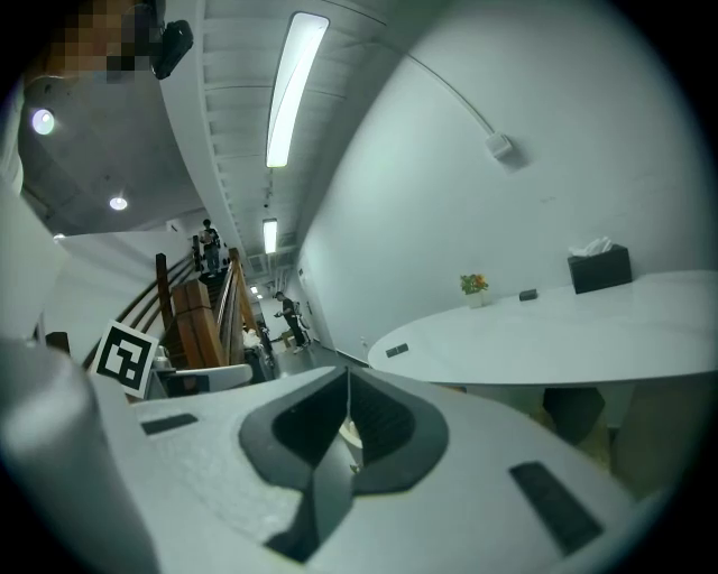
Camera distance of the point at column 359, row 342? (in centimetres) 210.0 centimetres
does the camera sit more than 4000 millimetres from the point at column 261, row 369 no
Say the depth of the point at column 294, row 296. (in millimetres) 4784 millimetres
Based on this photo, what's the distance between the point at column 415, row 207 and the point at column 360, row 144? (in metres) 0.770 metres
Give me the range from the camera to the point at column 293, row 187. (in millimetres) 2150 millimetres
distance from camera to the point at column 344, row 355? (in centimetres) 273.3 centimetres
